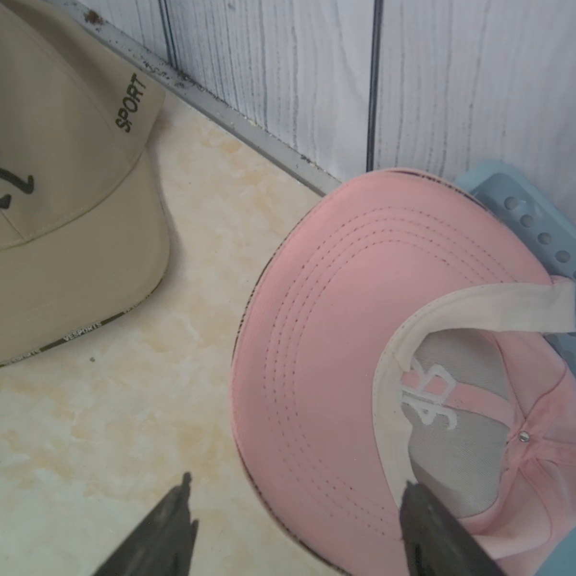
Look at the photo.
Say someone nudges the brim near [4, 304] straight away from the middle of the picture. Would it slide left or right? left
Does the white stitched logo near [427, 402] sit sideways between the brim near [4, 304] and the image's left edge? no
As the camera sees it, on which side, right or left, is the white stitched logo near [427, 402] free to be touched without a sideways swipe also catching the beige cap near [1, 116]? right
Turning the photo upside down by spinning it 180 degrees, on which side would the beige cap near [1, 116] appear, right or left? right
